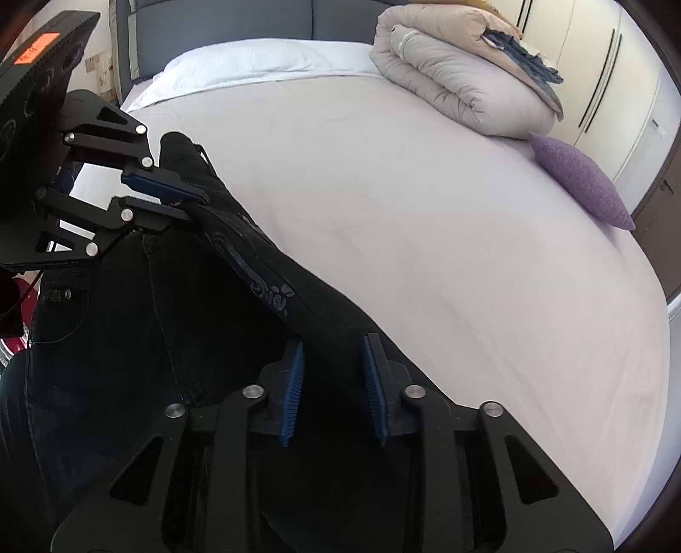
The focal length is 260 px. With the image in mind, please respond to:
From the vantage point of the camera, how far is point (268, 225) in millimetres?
310

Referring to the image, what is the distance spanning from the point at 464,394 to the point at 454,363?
0.113 ft

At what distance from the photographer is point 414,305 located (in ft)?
0.887

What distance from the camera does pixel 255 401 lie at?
0.243 ft

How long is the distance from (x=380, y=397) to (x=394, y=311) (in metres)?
0.188

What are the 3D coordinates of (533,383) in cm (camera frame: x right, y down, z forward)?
(22.5, 11.8, 22.2)

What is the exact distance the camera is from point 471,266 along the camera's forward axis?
1.024 ft

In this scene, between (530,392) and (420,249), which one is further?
(420,249)

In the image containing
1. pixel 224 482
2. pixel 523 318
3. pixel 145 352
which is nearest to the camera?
pixel 224 482

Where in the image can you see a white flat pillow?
(238, 59)

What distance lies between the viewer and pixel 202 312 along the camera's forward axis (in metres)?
0.221

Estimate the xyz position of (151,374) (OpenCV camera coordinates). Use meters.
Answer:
(-0.171, 0.087, 0.188)

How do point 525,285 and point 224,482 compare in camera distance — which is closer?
point 224,482

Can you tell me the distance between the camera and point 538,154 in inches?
22.49

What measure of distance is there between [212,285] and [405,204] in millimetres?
285

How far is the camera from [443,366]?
232 mm

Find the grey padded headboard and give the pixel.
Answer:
[221,21]

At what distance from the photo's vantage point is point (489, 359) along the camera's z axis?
239 mm

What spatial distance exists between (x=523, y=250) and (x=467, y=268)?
0.141m
